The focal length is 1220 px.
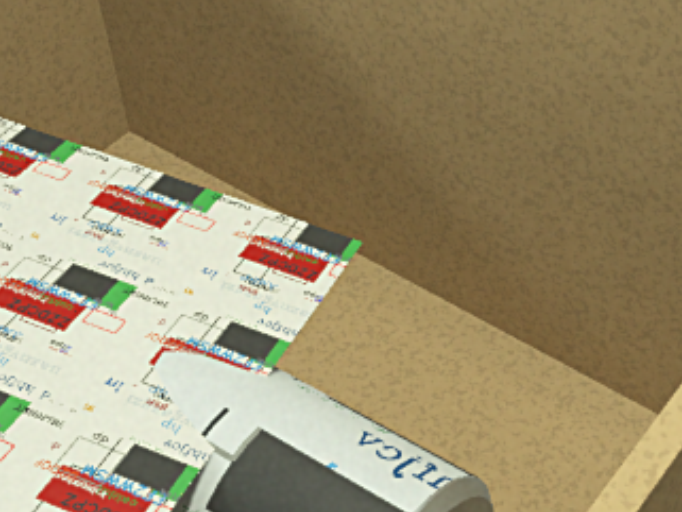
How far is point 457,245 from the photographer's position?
0.552 metres

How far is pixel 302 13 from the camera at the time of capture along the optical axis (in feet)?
1.723

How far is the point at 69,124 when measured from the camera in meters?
0.645

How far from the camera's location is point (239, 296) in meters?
0.396

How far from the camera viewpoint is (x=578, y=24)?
428mm

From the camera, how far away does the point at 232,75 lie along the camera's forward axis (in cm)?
58.7

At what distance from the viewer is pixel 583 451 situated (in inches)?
20.47

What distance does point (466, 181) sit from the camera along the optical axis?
52.1 centimetres

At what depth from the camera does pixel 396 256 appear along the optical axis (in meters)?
0.589
